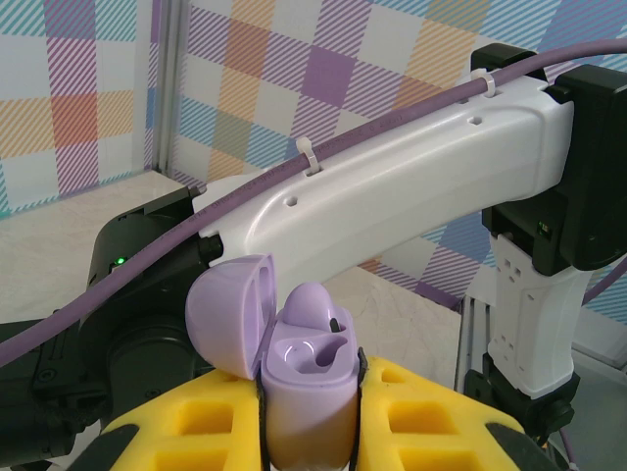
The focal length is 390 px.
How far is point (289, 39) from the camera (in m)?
0.709
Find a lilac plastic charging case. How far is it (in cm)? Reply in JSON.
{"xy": [306, 357], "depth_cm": 8.0}
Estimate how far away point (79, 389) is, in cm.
17.7
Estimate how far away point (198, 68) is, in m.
0.801
